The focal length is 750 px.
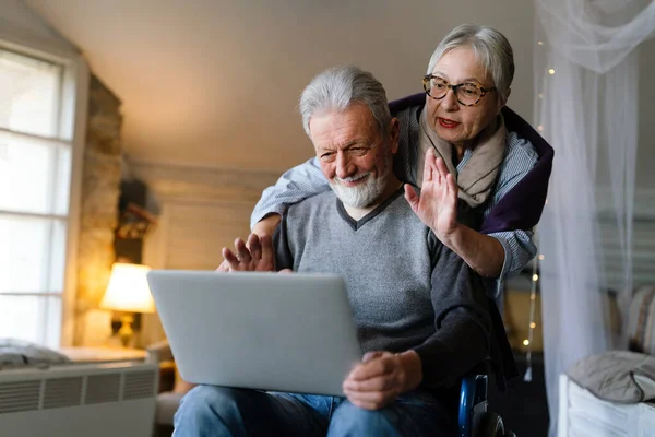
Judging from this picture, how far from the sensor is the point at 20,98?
14.1 feet

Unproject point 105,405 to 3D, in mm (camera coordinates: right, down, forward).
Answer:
(-1030, 868, 3461)

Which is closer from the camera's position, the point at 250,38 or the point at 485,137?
the point at 485,137

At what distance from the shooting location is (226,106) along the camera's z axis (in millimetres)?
5199

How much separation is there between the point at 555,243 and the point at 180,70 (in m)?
2.66

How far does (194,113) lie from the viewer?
521cm

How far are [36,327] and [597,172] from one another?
3220mm

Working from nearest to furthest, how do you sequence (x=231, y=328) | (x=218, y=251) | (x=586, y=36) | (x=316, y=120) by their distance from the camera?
(x=231, y=328) → (x=316, y=120) → (x=586, y=36) → (x=218, y=251)

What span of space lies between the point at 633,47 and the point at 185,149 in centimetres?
354

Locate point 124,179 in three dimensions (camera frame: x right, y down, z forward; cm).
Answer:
(-154, -29, 568)

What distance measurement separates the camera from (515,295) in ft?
18.1

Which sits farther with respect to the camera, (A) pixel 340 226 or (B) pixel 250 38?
(B) pixel 250 38

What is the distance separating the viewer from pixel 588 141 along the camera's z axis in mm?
3197

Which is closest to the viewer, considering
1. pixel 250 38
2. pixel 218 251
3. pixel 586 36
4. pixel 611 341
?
pixel 586 36

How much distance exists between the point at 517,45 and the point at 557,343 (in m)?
1.73

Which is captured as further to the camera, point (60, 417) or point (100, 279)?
point (100, 279)

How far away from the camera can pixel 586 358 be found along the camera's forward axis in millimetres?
3289

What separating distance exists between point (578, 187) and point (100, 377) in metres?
2.30

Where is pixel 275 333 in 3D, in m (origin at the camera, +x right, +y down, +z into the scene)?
(-0.09, 0.19, 1.25)

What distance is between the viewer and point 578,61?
2979 mm

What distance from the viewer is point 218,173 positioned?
5961mm

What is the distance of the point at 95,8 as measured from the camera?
4320 millimetres

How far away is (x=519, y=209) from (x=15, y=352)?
2.51m
